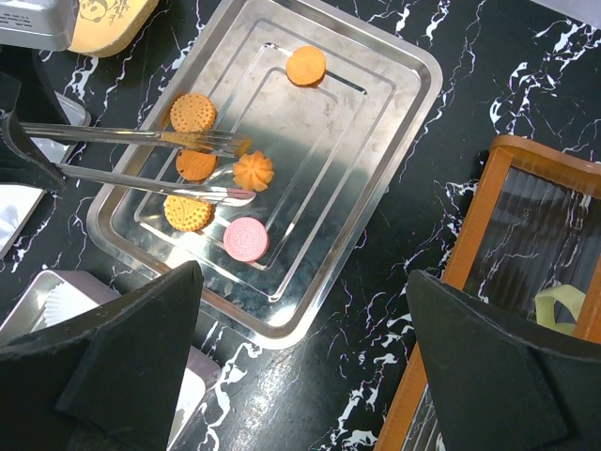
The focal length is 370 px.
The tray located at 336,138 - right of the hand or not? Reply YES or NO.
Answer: YES
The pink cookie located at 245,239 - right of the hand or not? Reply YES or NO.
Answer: NO
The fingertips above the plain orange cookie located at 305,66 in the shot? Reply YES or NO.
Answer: NO
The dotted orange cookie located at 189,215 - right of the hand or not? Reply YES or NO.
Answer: NO
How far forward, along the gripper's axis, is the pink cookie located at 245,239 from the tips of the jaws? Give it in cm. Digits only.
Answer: 15.1
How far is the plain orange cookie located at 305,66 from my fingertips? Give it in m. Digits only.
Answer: 0.313
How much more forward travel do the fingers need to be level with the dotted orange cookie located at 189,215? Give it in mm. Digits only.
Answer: 170
